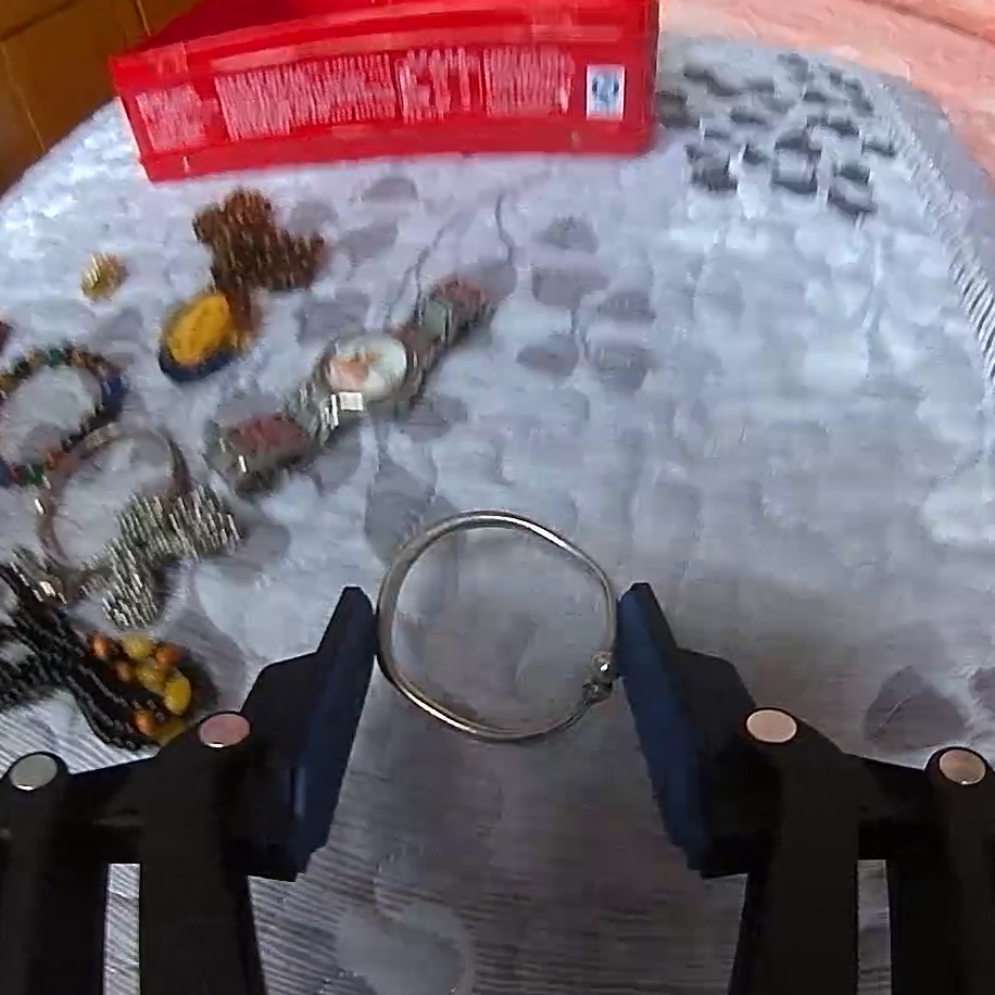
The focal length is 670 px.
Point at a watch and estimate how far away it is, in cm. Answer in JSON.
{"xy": [365, 374], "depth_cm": 18.0}
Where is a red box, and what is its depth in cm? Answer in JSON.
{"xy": [455, 40], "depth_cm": 22.5}
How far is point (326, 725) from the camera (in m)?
0.08
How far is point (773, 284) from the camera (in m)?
0.20
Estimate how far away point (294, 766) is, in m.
0.07
